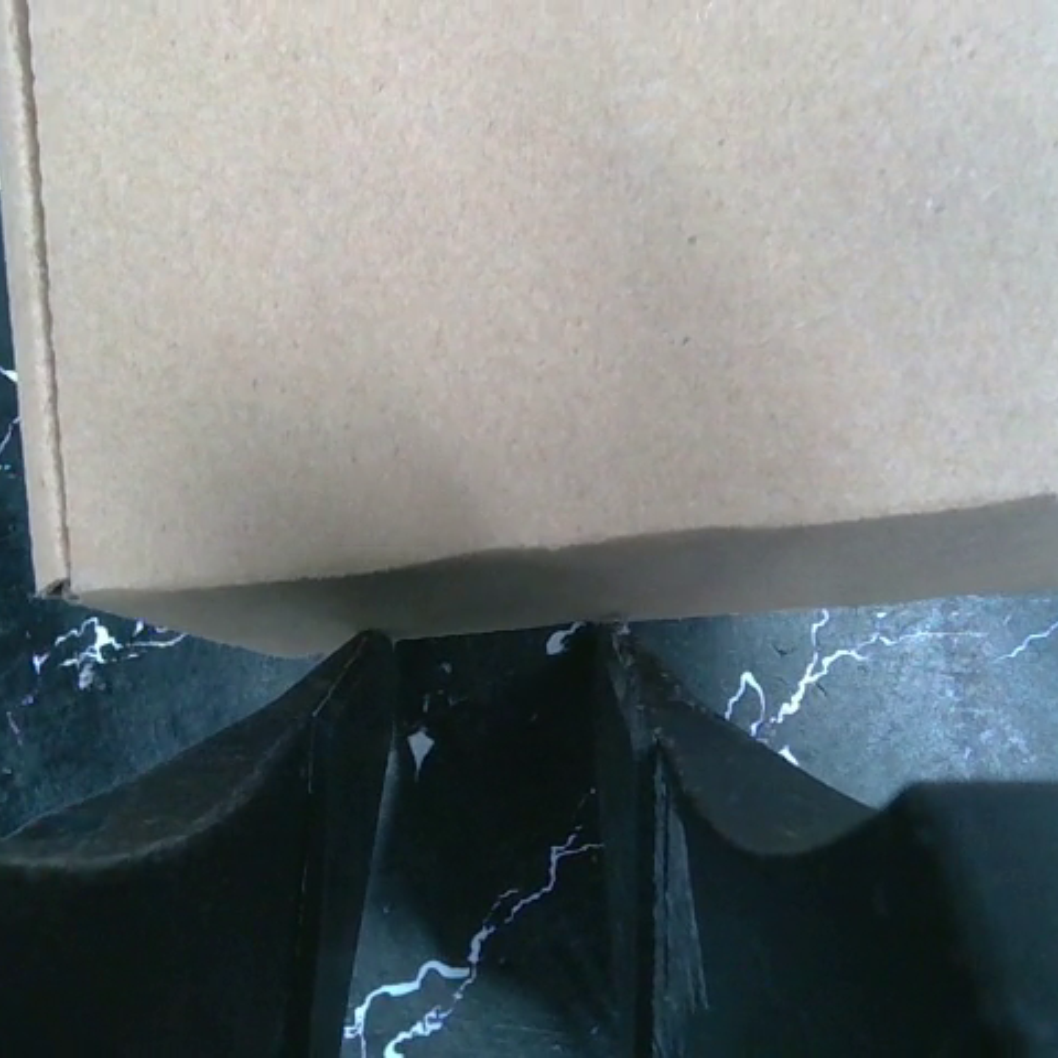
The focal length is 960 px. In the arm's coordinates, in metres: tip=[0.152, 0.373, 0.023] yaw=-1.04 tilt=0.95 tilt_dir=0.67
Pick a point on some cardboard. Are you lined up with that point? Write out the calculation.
Cardboard: at (558, 309)
Where the gripper would land if lowered straight down: (496, 649)
Error right in the image: about 0.020 m
Error up in the image: about 0.037 m
Image right, in the arm's axes = (cos(yaw), sin(yaw)) = (cos(-1.04), sin(-1.04)) = (0.506, -0.862)
Image up, in the arm's axes = (-sin(yaw), cos(yaw)) = (0.862, 0.506)
Move = error right * image right + error up * image up = 0.020 * (0.506, -0.862) + 0.037 * (0.862, 0.506) = (0.042, 0.001) m
New position = tip + move = (0.152, 0.373) + (0.042, 0.001) = (0.194, 0.374) m
Distance to move = sqrt(0.042^2 + 0.001^2) = 0.042 m
Lined up (within 0.02 m)? 0.042 >= 0.02, so no
